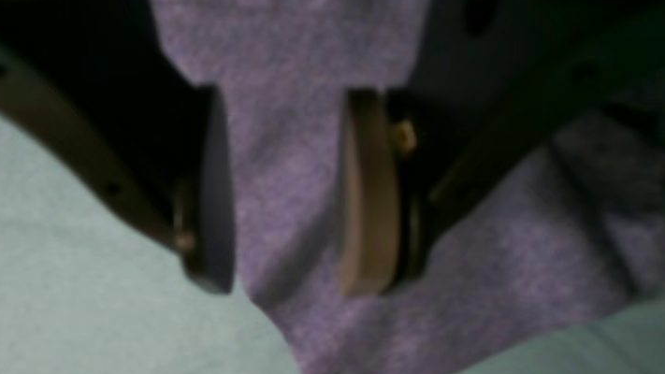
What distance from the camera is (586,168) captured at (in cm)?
19.2

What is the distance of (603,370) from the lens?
0.693ft

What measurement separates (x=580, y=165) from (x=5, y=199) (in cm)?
23.7

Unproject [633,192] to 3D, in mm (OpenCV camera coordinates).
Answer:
(107, 2, 193)

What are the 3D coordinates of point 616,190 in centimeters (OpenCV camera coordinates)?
(10.2, 0.2, 19.3)

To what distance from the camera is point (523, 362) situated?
0.21 metres

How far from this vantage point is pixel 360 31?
192 millimetres

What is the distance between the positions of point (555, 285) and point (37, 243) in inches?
8.63

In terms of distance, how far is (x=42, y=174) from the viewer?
0.21m

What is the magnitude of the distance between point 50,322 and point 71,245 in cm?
4.0

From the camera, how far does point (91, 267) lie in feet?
0.71

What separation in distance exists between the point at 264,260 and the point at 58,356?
0.379 ft

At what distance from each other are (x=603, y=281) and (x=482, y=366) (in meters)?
0.06

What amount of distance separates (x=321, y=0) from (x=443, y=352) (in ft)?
0.48

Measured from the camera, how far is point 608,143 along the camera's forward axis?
18.8cm

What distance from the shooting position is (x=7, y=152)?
0.21m

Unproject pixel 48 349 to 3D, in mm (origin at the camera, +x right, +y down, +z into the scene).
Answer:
(-134, 77, 225)

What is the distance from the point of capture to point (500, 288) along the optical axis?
20.3cm
